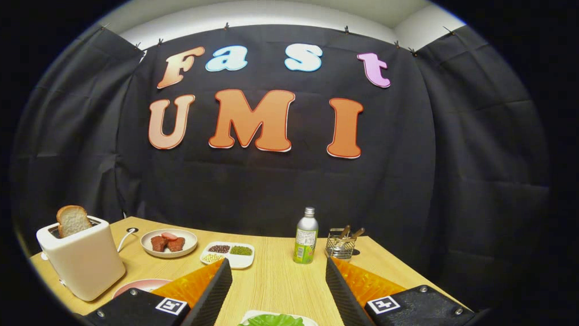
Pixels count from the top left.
Distance of the green label @ [306, 236] from the lens? Answer in a sentence.
Answer: It's roughly 48.5 cm from the lens.
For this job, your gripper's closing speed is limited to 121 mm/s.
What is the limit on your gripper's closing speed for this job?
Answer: 121 mm/s
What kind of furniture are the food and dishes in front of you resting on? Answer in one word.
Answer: Table
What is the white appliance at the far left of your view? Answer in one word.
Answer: Toaster
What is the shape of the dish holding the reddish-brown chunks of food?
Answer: Round and shallow
What distance separates the pink plate @ [141, 286] from the camera? Tell me briefly.
Answer: Estimated at 21.1 cm.
